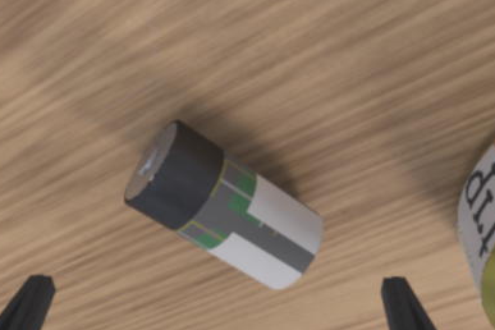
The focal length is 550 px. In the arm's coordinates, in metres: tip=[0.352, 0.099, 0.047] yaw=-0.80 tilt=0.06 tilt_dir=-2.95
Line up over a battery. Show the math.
Battery: at (224, 206)
Spot straight below the gripper: (220, 254)
Offset right in the picture: about 0.002 m
Offset up in the picture: about 0.016 m
Picture right, in the arm's axes = (cos(yaw), sin(yaw)) = (cos(-0.80), sin(-0.80)) = (0.697, -0.717)
Picture up, in the arm's axes = (-sin(yaw), cos(yaw)) = (0.717, 0.697)
Move = offset right * picture right + offset up * picture up = 0.002 * (0.697, -0.717) + 0.016 * (0.717, 0.697) = (0.013, 0.010) m
Goal = tip + move = (0.352, 0.099) + (0.013, 0.010) = (0.365, 0.109) m
Length of the move = sqrt(0.013^2 + 0.010^2) = 0.016 m
Lined up already (within 0.02 m)? 0.016 < 0.02, so yes
